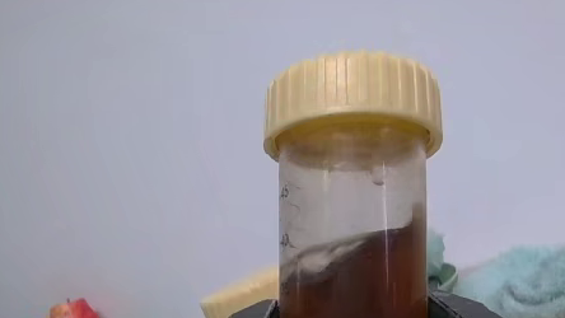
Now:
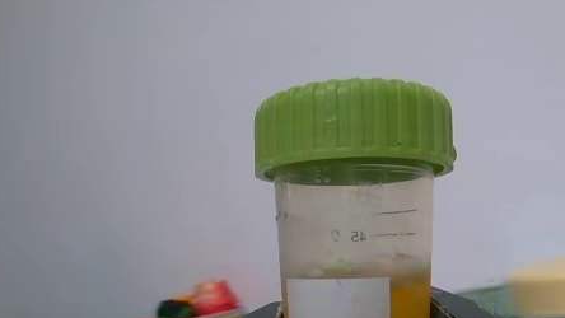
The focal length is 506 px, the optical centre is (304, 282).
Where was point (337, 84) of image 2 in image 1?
moved
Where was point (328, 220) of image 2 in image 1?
moved
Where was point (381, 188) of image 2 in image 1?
moved
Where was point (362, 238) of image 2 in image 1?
moved
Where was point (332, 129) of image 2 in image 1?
moved
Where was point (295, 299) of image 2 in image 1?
moved
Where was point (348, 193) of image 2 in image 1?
moved
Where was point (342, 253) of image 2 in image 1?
moved
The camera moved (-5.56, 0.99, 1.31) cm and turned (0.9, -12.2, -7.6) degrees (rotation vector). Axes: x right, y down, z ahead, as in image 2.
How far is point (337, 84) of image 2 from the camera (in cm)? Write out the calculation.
Same point in image 1: it moved, so can't triangulate
Estimated depth: about 7.1 cm
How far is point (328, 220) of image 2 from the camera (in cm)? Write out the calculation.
Same point in image 1: it moved, so can't triangulate
Estimated depth: about 7.5 cm
